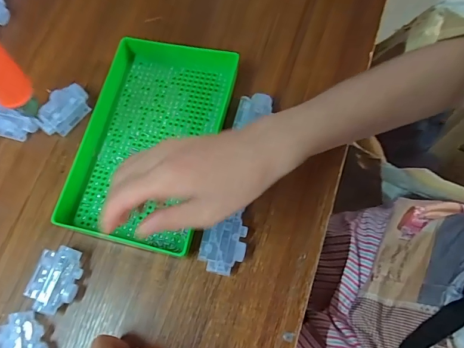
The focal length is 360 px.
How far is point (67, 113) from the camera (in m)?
0.438
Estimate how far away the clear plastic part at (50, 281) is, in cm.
38.1
